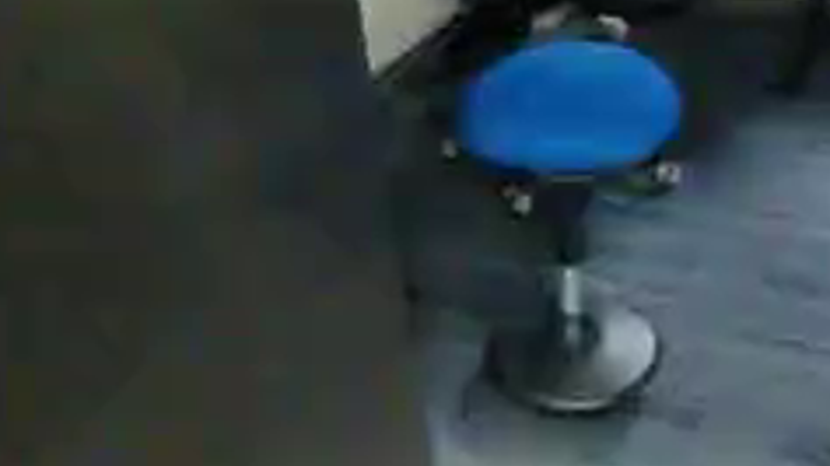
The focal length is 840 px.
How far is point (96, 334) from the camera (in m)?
0.302
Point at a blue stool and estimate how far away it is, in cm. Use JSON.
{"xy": [579, 113], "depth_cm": 118.0}
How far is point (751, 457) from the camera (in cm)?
135.9
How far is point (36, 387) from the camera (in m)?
0.269
